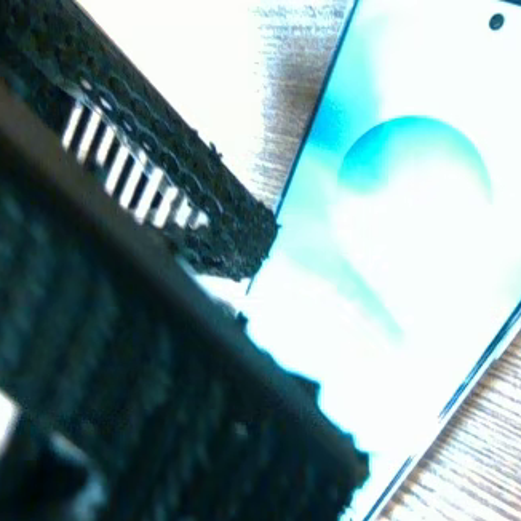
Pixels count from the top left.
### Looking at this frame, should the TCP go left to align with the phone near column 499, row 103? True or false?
False.

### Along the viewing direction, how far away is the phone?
10.5 centimeters.

